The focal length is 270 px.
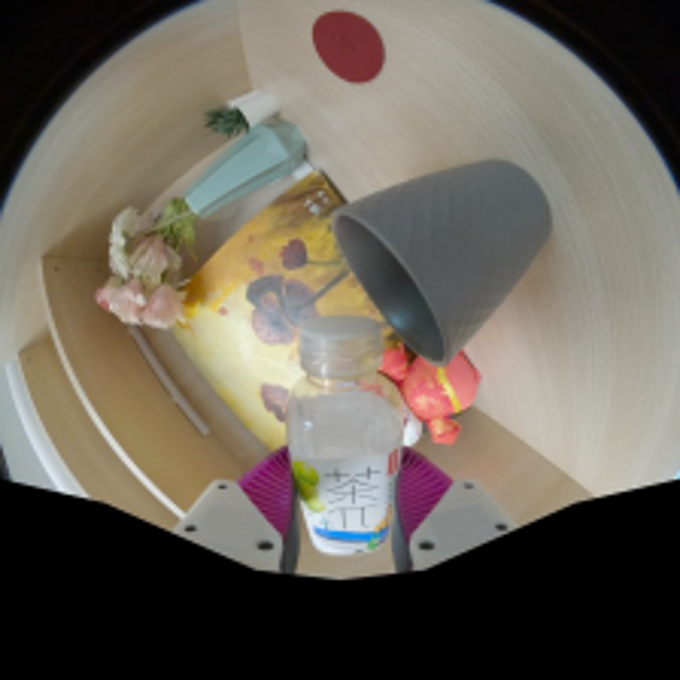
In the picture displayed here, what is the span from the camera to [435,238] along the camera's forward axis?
3.17 inches

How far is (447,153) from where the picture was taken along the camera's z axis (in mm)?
139

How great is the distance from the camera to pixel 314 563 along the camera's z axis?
32.9 centimetres

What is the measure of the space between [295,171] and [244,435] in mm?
548

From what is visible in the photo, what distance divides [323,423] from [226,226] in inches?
18.82

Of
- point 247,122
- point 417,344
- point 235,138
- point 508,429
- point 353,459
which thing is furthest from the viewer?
point 235,138

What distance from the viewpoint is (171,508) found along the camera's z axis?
0.945 ft

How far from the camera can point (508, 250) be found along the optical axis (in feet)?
0.290

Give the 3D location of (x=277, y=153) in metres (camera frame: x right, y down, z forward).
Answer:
(-0.092, -0.270, 0.308)

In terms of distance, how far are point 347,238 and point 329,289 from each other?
0.269 m

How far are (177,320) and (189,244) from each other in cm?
12.3

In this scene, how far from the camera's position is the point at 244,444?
0.544 metres

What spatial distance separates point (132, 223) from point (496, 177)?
43.6cm

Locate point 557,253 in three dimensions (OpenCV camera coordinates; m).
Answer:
(0.129, -0.051, 0.111)

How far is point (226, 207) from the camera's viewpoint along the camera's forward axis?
0.439m

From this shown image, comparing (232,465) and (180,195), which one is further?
(232,465)

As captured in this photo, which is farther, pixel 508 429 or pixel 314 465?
pixel 508 429

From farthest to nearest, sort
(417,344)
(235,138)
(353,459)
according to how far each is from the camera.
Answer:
(235,138) > (417,344) > (353,459)

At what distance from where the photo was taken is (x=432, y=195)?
87mm

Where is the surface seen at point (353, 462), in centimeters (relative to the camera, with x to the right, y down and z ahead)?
(0.5, 5.1, 10.1)

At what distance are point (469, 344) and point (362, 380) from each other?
0.274 metres

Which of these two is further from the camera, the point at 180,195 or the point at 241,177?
the point at 180,195

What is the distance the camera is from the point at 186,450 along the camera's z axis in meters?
0.412
